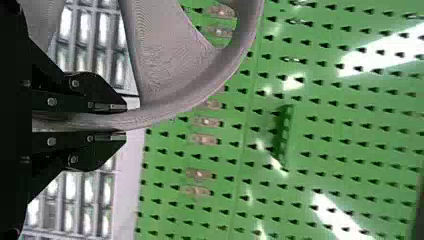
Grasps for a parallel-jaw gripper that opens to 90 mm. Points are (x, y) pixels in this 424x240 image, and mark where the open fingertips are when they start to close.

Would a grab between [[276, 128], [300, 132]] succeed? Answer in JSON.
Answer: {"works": true}

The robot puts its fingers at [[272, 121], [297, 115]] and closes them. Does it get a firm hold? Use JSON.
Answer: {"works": false, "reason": "off_balance"}

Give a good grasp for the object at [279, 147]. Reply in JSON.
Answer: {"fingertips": [[274, 141], [299, 143]]}

